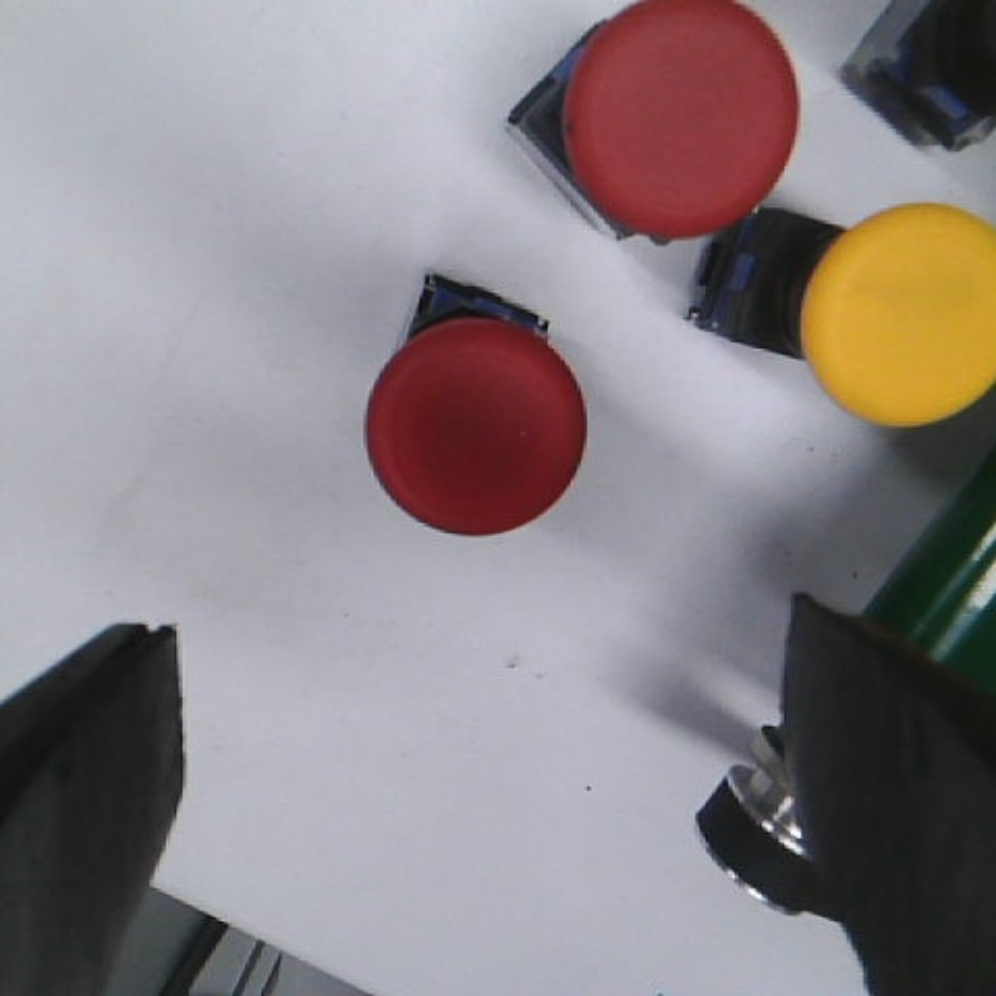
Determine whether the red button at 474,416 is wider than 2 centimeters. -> yes
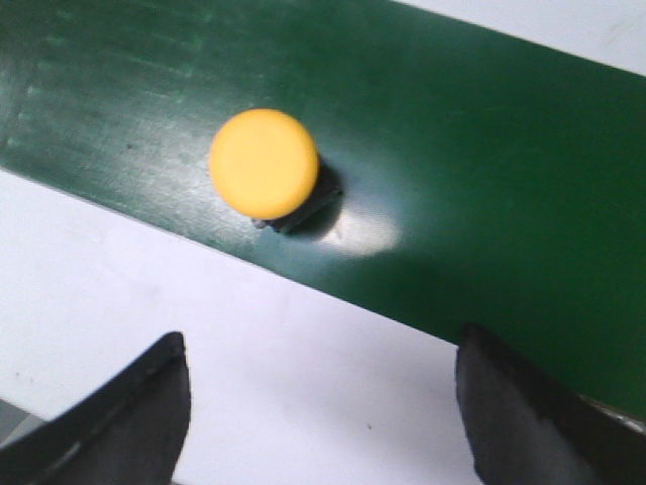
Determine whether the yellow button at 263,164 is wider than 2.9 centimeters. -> yes
